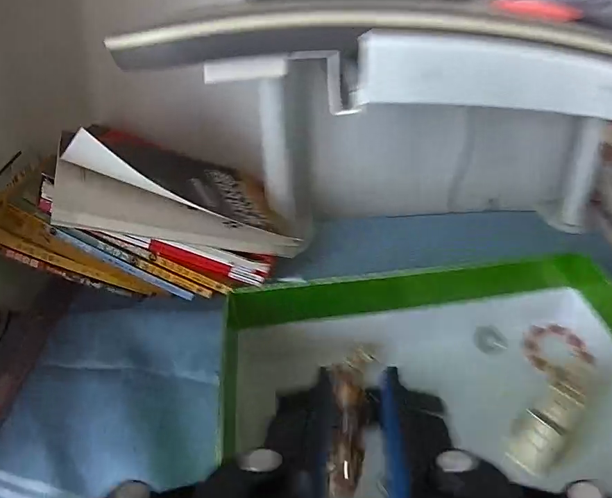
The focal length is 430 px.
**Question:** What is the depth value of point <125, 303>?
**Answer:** approximately 373 mm

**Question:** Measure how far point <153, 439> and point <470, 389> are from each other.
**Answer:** approximately 228 mm

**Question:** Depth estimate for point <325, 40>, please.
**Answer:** approximately 154 mm

